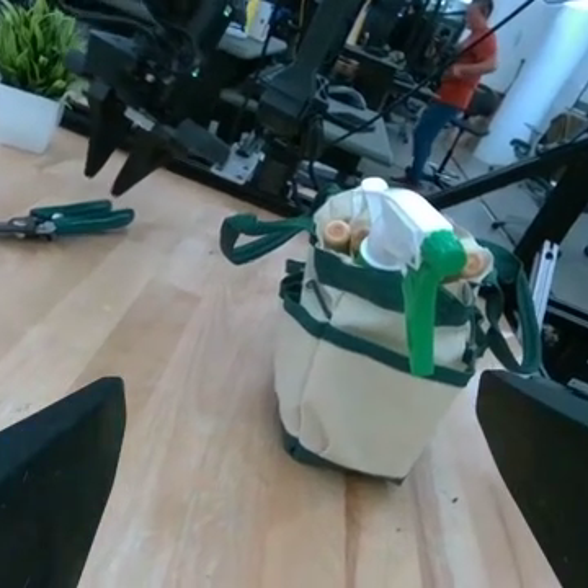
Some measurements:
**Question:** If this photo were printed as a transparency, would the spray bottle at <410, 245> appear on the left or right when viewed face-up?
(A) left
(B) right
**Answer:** (B) right

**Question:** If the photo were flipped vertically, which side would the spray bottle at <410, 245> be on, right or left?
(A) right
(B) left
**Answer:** (A) right

